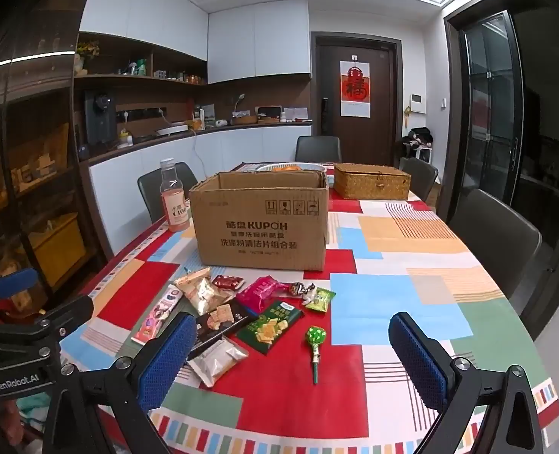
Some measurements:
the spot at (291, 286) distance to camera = 35 centimeters
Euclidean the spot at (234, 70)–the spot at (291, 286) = 226 centimeters
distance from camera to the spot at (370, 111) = 225 centimeters
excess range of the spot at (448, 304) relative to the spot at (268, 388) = 8 centimeters
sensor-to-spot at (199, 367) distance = 23 centimeters
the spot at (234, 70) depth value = 186 centimeters
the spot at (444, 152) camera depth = 166 centimeters
